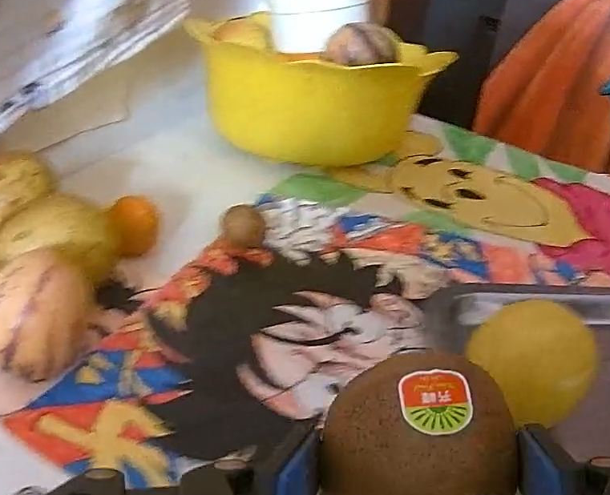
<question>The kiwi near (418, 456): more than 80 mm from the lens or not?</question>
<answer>yes</answer>
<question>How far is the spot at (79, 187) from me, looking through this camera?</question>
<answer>Looks like 407 mm.</answer>
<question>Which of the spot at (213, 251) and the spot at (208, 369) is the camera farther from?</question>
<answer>That would be the spot at (213, 251).</answer>
